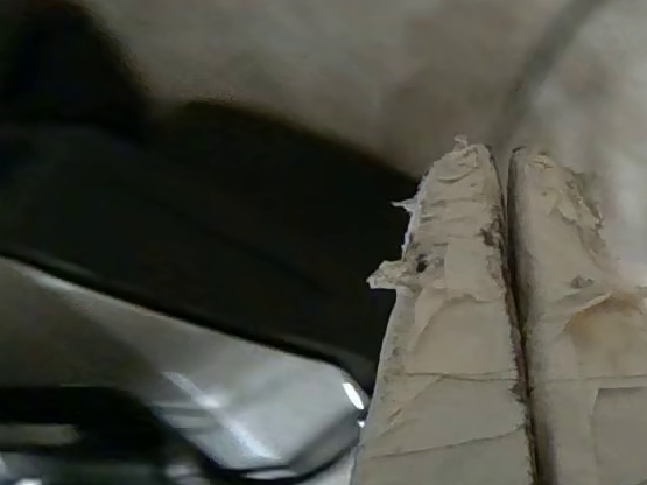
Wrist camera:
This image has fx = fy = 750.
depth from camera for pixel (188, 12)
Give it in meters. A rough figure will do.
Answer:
about 0.51 m
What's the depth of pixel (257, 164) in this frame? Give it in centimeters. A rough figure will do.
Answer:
about 53 cm
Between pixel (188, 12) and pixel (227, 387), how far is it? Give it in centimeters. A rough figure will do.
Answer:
about 27 cm
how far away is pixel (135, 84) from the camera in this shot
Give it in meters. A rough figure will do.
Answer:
about 0.54 m
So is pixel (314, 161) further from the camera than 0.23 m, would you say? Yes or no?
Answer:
yes
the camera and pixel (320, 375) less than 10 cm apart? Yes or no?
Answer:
no
